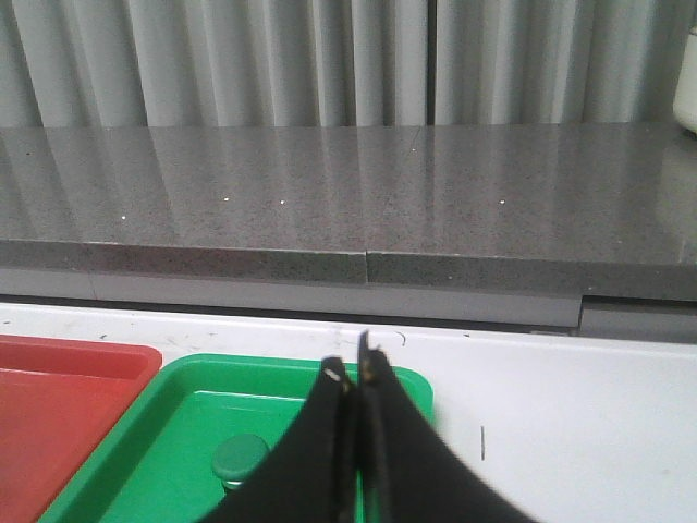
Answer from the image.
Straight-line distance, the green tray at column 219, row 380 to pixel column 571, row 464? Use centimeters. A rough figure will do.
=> about 32 centimeters
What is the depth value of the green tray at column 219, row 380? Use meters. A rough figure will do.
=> about 0.53 meters
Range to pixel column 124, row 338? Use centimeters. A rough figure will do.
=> about 63 centimeters
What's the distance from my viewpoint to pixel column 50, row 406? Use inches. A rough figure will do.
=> about 21 inches
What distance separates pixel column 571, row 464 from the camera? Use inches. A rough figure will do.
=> about 17 inches
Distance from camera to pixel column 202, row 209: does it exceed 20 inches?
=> yes
